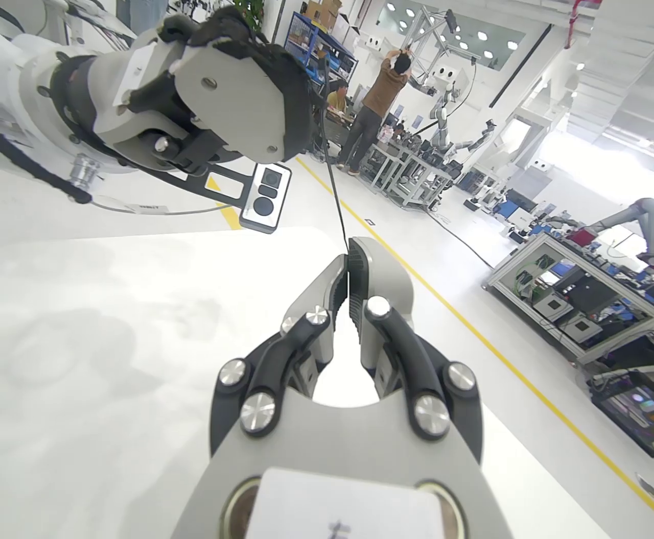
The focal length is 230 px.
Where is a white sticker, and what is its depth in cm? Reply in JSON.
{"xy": [296, 504], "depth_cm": 4.5}
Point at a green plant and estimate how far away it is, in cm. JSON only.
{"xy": [255, 17], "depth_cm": 389.2}
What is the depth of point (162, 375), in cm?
27.2
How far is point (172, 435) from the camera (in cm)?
24.1
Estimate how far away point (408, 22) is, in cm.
534.2
